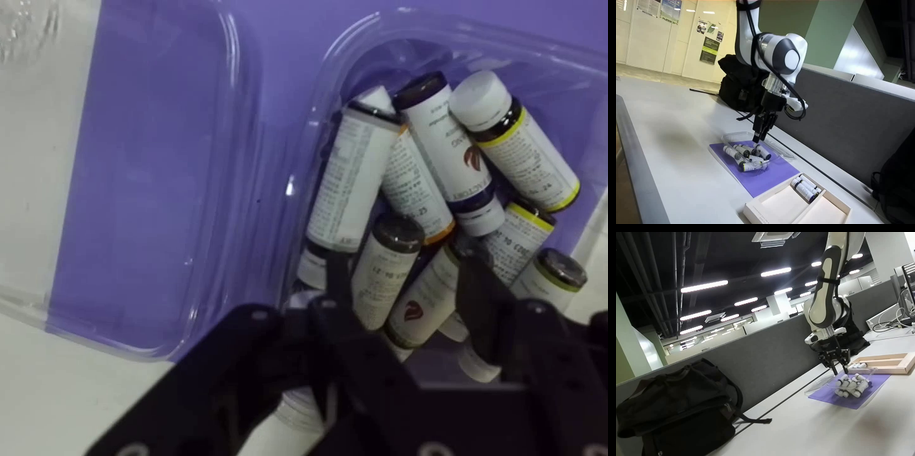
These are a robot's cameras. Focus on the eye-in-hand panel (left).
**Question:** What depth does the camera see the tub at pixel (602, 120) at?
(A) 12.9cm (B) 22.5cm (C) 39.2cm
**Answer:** B

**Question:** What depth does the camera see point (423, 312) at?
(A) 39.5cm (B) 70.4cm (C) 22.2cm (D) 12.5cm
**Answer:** C

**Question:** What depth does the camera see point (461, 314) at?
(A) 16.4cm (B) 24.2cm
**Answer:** A

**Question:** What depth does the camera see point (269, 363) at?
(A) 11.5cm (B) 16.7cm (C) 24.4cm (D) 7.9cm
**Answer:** A

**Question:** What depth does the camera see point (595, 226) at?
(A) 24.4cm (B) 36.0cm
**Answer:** A

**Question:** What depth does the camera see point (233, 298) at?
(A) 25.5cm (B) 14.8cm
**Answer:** A

